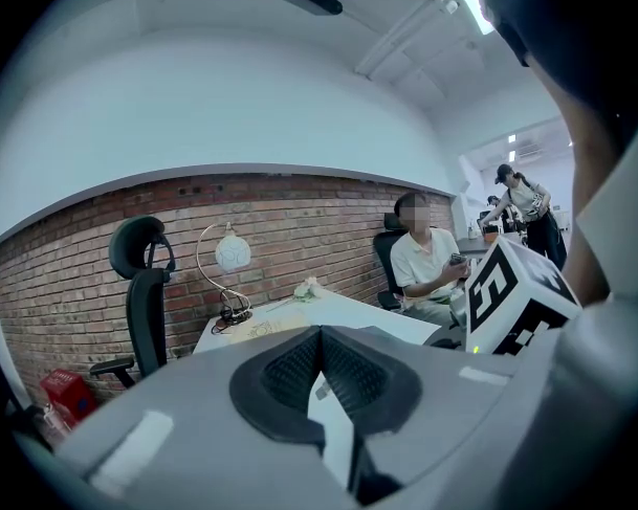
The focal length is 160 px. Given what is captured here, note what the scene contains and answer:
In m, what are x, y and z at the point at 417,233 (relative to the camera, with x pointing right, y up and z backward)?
(0.593, 0.130, -0.861)

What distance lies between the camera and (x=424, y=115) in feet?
6.029

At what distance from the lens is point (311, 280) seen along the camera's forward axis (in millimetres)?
779

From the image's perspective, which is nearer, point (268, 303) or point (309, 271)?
point (268, 303)

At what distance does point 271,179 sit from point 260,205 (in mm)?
172

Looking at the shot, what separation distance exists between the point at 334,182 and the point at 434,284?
87.8 cm

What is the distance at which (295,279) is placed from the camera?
2.844 feet

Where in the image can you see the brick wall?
(83, 225)

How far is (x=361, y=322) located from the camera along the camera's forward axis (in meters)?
0.460

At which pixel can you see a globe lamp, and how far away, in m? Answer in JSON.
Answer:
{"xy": [232, 255], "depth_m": 0.526}

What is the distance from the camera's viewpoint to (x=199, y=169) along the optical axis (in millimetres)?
564

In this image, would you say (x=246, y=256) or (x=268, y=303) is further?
(x=268, y=303)

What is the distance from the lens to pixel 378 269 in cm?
116.9

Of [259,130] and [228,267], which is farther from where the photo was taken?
[259,130]

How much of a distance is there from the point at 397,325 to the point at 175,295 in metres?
0.906

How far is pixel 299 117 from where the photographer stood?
2.509 feet

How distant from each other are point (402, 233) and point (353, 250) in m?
0.434

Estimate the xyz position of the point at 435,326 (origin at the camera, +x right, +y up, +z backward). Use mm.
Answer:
(296, -185, -334)

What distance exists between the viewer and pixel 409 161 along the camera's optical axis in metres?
1.300
